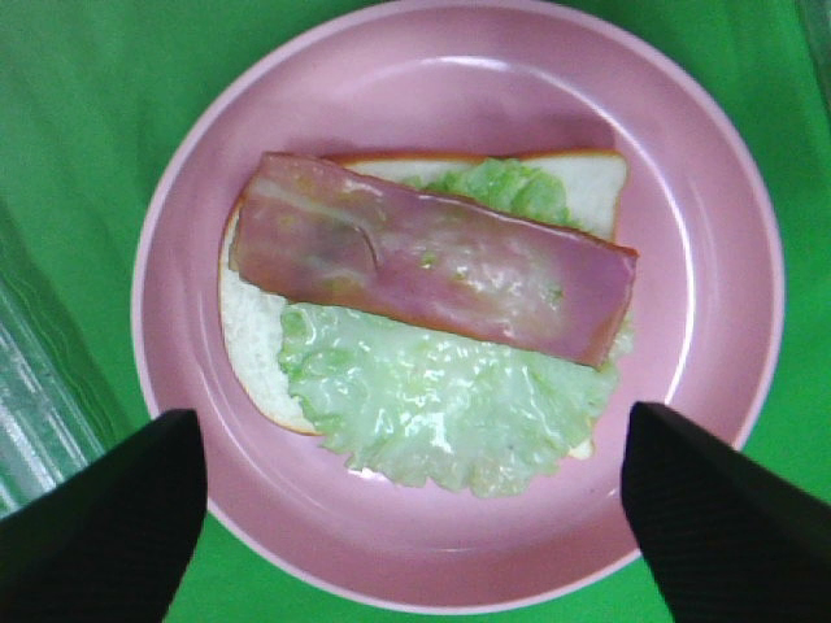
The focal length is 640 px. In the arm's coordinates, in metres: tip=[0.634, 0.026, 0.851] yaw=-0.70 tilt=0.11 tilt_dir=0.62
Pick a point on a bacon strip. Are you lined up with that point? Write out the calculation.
Bacon strip: at (330, 234)
Spot straight below the gripper: (400, 312)
Gap right in the picture ≈ -0.022 m
Gap up in the picture ≈ 0.026 m
Picture right, in the arm's axes = (cos(yaw), sin(yaw)) = (cos(-0.70), sin(-0.70)) = (0.765, -0.644)
Picture up, in the arm's axes = (-sin(yaw), cos(yaw)) = (0.644, 0.765)
Move = gap right · picture right + gap up · picture up = -0.022 · (0.765, -0.644) + 0.026 · (0.644, 0.765) = (0.000, 0.034) m
Target = tip + move = (0.634, 0.026) + (0.000, 0.034) = (0.634, 0.060) m
Distance to move = √(0.000² + 0.034²) = 0.034 m
Lined up (within 0.02 m)? 0.034 ≥ 0.02, so no
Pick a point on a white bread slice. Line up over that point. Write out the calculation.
White bread slice: at (592, 174)
Spot straight below the gripper: (400, 312)
Gap right in the picture ≈ 0.061 m
Gap up in the picture ≈ 0.044 m
Picture right, in the arm's axes = (cos(yaw), sin(yaw)) = (cos(-0.70), sin(-0.70)) = (0.765, -0.644)
Picture up, in the arm's axes = (-sin(yaw), cos(yaw)) = (0.644, 0.765)
Move = gap right · picture right + gap up · picture up = 0.061 · (0.765, -0.644) + 0.044 · (0.644, 0.765) = (0.075, -0.006) m
Target = tip + move = (0.634, 0.026) + (0.075, -0.006) = (0.709, 0.020) m
Distance to move = √(0.075² + (-0.006)²) = 0.075 m
Lined up before the move (within 0.02 m)? 0.075 ≥ 0.02, so no
